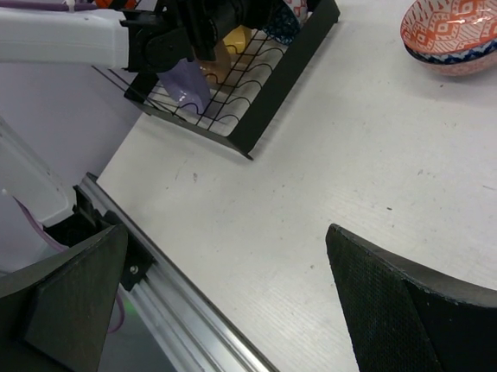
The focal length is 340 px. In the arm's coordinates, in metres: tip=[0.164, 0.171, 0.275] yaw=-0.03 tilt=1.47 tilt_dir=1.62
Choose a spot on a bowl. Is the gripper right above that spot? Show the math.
Bowl: at (451, 21)
Where the gripper would land: (389, 315)
Gap right in the picture ≈ 0.153 m
Gap up in the picture ≈ 0.305 m
Picture right, in the arm's axes = (cos(yaw), sin(yaw)) = (cos(-0.03), sin(-0.03)) = (1.000, -0.030)
Picture up, in the arm's axes = (-sin(yaw), cos(yaw)) = (0.030, 1.000)
Move = gap right × picture right + gap up × picture up = 0.153 × (1.000, -0.030) + 0.305 × (0.030, 1.000) = (0.162, 0.300) m
Target = tip + move = (0.164, 0.171) + (0.162, 0.300) = (0.326, 0.471) m
Length of the move = √(0.162² + 0.300²) = 0.341 m
Lined up (within 0.02 m)? 0.341 ≥ 0.02, so no
